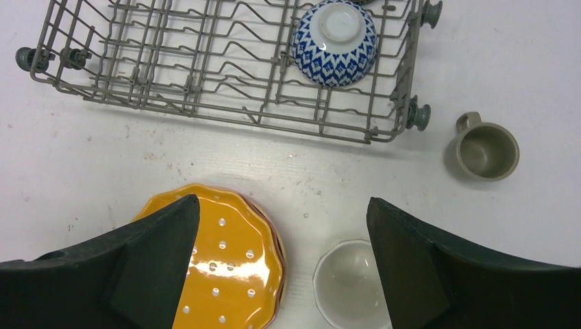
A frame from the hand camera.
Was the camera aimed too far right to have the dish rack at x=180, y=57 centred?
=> yes
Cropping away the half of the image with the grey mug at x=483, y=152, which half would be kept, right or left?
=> left
